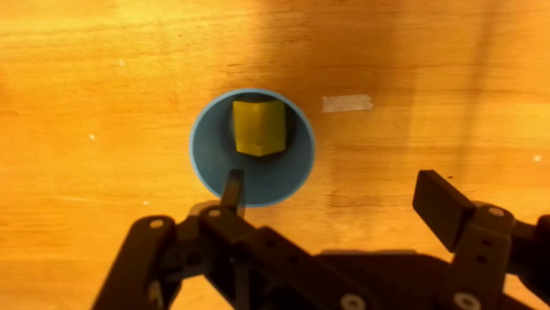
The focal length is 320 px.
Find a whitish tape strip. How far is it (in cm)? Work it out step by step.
Position in the image: (354, 102)
Opposite edges: (323, 104), (370, 101)
Size in pixels = √((370 − 323)² + (104 − 101)²) = 47 px
Actual size ≈ 4.0 cm
Depth = focal length × actual size / size in pixels = 320 × 4.0 / 47 = 27.2 cm
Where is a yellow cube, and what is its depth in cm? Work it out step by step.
Position in the image: (258, 116)
Opposite edges: (259, 102), (259, 156)
Size in pixels = 156 − 102 = 54 px
Actual size ≈ 4.2 cm
Depth = focal length × actual size / size in pixels = 320 × 4.2 / 54 = 24.9 cm
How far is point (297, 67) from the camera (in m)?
0.27
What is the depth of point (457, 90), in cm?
26.5
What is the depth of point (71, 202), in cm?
31.6
